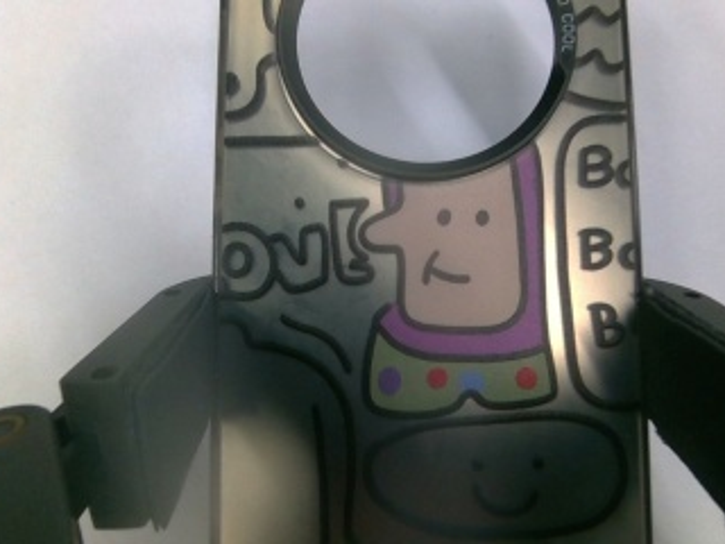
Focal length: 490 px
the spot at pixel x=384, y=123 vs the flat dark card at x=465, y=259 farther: the spot at pixel x=384, y=123
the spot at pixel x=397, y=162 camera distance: 7.8 centimeters
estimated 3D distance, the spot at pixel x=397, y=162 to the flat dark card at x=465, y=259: 1.9 centimeters
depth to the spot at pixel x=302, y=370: 7.6 centimeters
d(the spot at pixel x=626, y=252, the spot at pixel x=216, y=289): 6.4 centimeters
